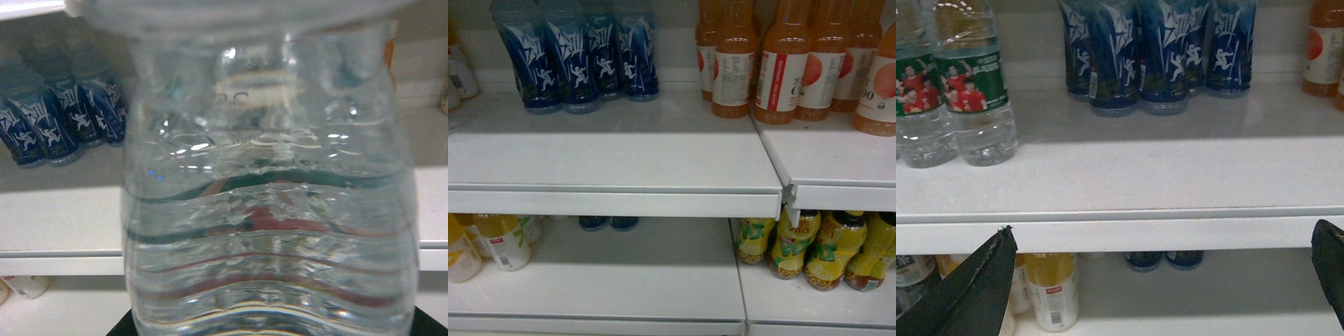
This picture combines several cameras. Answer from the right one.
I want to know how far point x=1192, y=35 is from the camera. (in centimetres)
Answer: Around 49.6 centimetres
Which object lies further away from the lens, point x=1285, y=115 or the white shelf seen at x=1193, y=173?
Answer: Point x=1285, y=115
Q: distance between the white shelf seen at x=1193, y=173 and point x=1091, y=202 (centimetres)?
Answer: Around 10.8 centimetres
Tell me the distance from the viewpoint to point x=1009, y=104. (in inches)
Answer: Around 15.1 inches
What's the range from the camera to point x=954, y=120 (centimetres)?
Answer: Around 36.2 centimetres
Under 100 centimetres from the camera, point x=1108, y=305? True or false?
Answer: True
